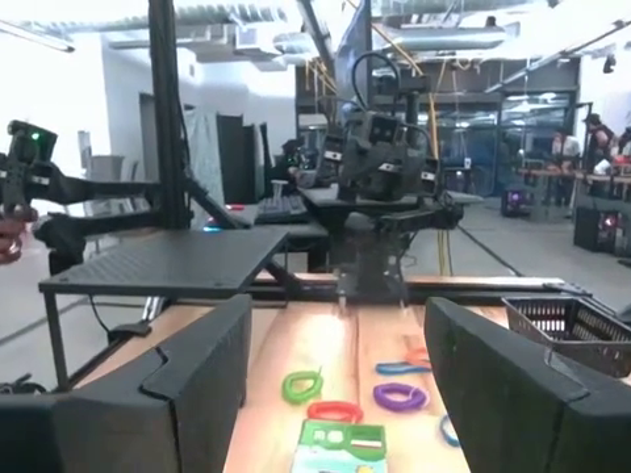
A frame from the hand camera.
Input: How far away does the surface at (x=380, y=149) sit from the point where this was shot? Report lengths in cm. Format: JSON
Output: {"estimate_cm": 58.0}
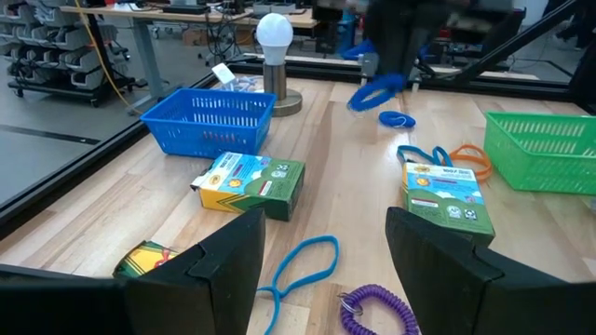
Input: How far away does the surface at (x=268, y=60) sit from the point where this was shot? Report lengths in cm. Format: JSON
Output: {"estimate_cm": 48.9}
